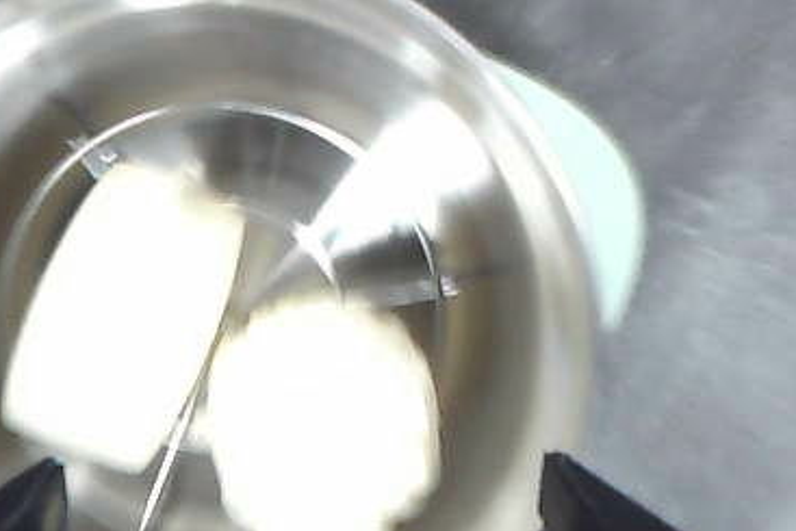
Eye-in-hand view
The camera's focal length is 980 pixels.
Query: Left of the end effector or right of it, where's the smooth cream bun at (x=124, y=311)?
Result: left
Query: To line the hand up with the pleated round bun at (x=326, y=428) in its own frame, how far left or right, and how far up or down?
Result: 0.2 inches right; 1.4 inches down
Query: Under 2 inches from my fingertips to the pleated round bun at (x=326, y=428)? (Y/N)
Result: N
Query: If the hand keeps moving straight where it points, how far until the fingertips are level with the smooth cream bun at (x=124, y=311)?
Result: 3.0 inches
